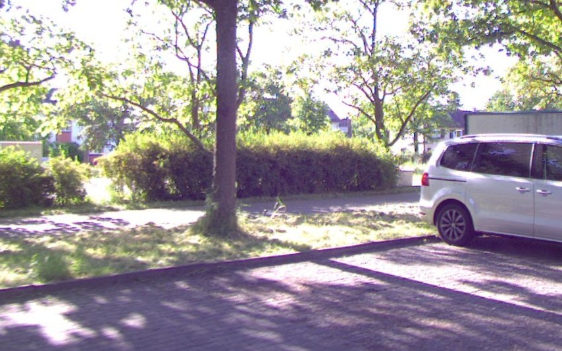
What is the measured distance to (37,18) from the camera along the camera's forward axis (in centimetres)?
1584

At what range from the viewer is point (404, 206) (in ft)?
53.4

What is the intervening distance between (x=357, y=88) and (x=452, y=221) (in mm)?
16479

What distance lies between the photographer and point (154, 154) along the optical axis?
63.8 ft

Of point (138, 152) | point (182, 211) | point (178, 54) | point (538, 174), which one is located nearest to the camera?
point (538, 174)

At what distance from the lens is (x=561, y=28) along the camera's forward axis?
2201cm

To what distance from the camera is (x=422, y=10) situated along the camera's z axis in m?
18.5

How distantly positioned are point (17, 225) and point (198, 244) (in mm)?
5559

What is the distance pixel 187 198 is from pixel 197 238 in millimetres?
9232

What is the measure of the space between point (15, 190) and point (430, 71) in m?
16.2

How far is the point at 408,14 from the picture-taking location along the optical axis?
16.9 m

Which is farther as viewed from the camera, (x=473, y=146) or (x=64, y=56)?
(x=64, y=56)

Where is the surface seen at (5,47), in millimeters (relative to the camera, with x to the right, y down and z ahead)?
(-7188, -3229, 17008)

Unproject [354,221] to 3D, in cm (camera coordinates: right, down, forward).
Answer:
(132, 79, 1176)

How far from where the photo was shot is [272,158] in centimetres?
2075

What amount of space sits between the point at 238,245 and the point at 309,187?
13183 millimetres

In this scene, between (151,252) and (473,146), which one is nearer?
(151,252)

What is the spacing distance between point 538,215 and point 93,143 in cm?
5405

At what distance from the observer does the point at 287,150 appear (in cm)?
2116

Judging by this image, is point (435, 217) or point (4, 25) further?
point (4, 25)

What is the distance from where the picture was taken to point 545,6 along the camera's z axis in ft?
64.8

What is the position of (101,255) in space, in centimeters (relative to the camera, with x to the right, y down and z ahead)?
(-237, 101, 869)

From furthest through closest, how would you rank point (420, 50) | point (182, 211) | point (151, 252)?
1. point (420, 50)
2. point (182, 211)
3. point (151, 252)
